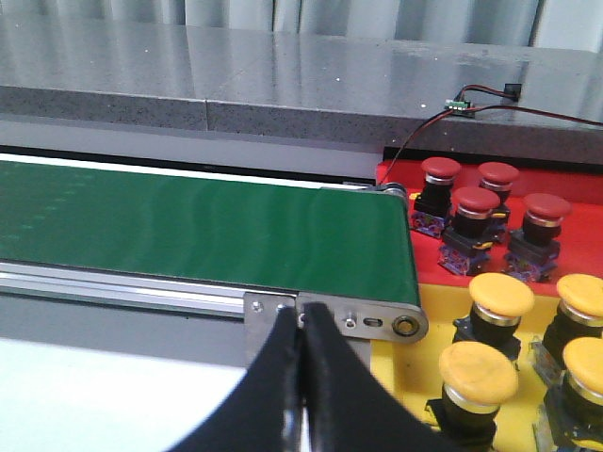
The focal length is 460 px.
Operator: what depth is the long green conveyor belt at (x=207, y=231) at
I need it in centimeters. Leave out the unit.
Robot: 35.0
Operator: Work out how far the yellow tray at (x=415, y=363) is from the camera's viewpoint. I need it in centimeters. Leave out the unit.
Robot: 33.4
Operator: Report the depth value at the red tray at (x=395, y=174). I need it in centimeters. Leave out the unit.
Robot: 57.7
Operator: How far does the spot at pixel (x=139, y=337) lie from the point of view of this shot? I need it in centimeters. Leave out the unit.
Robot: 33.9
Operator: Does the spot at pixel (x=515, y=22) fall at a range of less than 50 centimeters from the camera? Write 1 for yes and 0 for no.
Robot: 0
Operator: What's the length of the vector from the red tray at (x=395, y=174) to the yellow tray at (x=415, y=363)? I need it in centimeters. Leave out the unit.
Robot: 29.1
